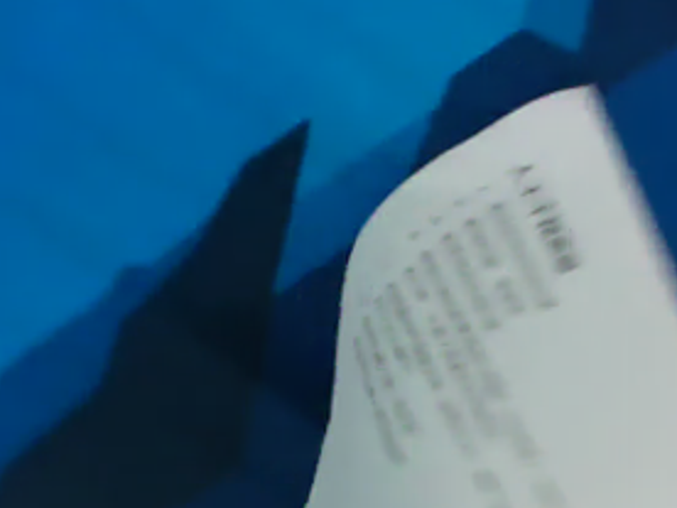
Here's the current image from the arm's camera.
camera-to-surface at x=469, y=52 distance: 17 in.
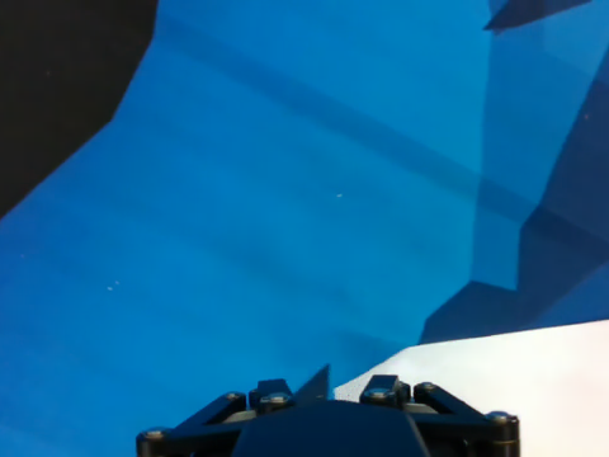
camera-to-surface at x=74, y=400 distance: 12 in.
